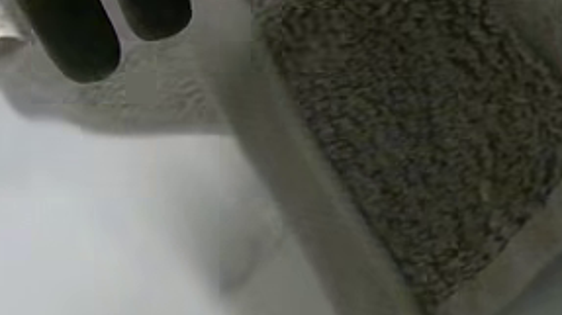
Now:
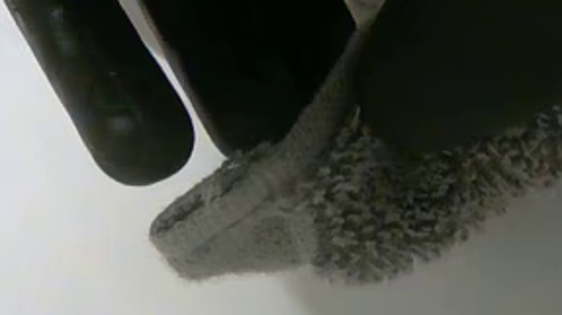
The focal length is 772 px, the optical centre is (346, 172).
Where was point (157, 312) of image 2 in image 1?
out of view
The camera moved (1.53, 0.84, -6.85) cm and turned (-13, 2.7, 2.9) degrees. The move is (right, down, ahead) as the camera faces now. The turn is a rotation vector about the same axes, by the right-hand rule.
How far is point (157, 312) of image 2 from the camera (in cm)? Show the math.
Same point in image 1: out of view, so can't triangulate
Depth ≈ 24.7 cm
